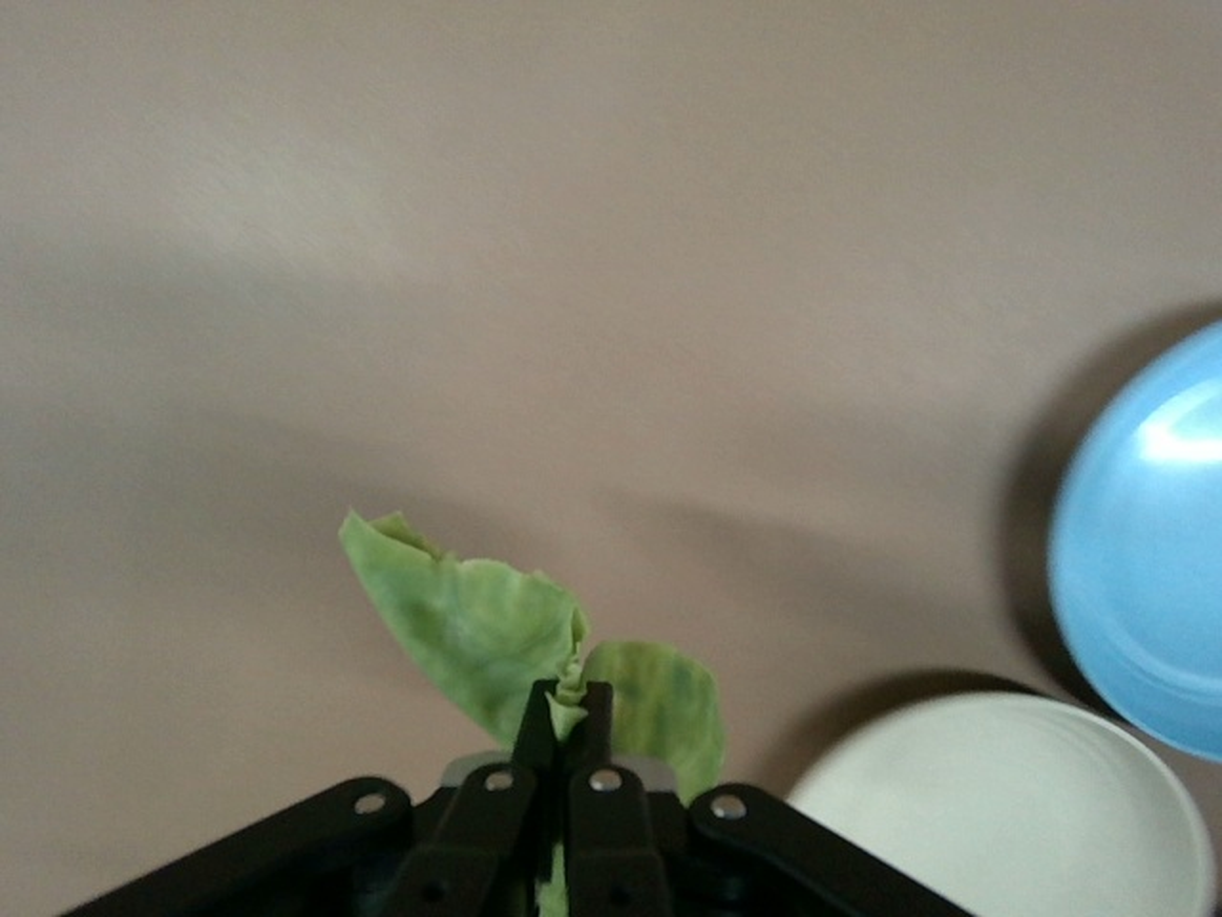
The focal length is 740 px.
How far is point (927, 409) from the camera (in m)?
0.32
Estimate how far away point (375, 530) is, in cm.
15.7
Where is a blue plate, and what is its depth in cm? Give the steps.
Location: (1135, 549)
Endpoints: (1135, 379), (1135, 725)
Size in the image = 725 - 379 = 346 px
Real size ≈ 14.9 cm
Distance = focal length × real size / size in the image = 740 × 14.9 / 346 = 31.9 cm
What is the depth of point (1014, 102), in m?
0.29
